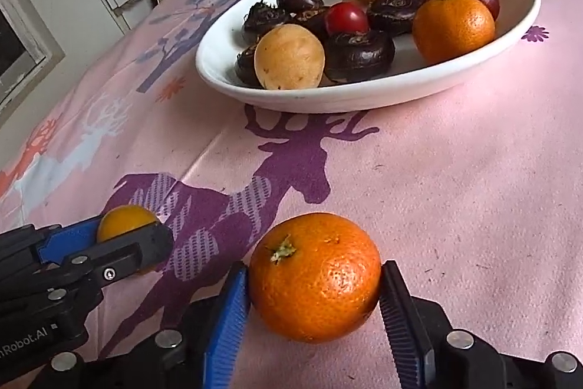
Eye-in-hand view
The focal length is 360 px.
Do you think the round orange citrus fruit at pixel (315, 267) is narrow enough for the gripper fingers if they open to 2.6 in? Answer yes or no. Yes
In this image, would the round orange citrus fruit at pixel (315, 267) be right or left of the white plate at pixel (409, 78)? Left
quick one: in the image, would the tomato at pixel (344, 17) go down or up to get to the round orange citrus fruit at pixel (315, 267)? Down
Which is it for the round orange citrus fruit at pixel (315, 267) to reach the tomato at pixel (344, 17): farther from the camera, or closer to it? Farther
